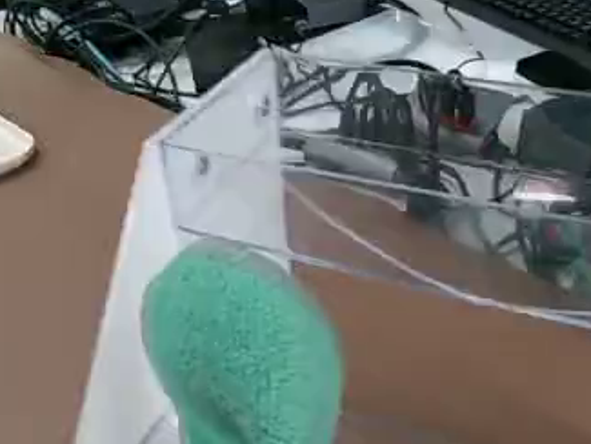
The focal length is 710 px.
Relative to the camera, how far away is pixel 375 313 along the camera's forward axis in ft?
1.503

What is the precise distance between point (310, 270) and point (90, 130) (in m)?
0.315

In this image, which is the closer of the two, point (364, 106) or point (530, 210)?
point (530, 210)

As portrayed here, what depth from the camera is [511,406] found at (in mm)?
387

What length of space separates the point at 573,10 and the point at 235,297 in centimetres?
85.2

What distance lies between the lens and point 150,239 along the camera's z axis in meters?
0.213

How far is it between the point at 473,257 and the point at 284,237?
0.282 feet

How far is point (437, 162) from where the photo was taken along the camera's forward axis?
25.3 centimetres

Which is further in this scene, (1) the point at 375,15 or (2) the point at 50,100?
(1) the point at 375,15

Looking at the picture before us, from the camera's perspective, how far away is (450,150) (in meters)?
0.250

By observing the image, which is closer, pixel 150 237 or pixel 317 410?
pixel 317 410

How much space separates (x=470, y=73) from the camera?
30.52 inches

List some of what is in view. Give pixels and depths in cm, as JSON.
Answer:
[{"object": "cloth", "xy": [244, 381], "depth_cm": 14.2}]

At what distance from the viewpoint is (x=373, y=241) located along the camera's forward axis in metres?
0.207

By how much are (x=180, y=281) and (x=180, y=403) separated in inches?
1.06

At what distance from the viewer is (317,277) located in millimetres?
493

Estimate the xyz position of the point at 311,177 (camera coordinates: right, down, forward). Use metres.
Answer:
(0.006, -0.014, 0.232)

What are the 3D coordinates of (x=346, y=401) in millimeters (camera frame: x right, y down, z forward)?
(29, 104, 399)
